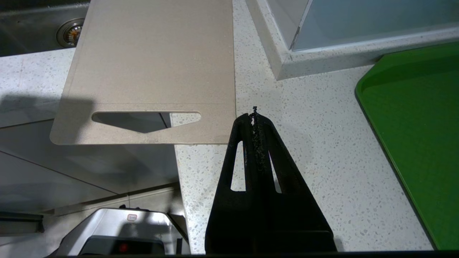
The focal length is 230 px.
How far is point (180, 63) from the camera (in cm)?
35.7
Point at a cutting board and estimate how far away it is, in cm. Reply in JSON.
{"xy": [154, 68], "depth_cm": 35.1}
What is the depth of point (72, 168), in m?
0.60
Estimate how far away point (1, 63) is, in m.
0.35
